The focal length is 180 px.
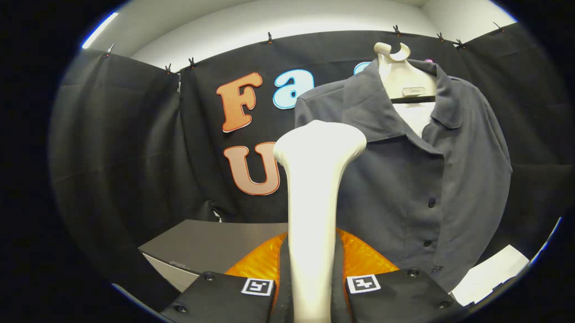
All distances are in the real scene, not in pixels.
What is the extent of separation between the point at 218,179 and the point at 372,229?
1.066m

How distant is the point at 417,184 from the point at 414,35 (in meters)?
1.231

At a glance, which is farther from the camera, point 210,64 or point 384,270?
point 210,64

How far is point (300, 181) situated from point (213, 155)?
111.7 cm

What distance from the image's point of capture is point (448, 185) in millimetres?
220

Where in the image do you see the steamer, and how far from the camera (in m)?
(314, 216), 0.113 m

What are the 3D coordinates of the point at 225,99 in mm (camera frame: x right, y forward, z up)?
(-387, 1000, 424)

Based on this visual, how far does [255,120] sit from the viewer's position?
3.214 ft

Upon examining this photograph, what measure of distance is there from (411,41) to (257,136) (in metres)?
1.193

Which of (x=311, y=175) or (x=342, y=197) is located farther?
(x=342, y=197)

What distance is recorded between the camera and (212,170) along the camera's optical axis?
1128 mm

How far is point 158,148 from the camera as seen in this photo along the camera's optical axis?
87.8 cm

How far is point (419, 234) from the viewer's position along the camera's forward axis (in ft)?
0.759

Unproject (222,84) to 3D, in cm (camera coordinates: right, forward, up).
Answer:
(-42.0, 99.8, 54.5)

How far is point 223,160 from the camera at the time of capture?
1.087 meters

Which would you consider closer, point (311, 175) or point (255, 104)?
point (311, 175)

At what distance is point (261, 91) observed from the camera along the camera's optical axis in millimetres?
950

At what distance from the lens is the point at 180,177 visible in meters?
1.001
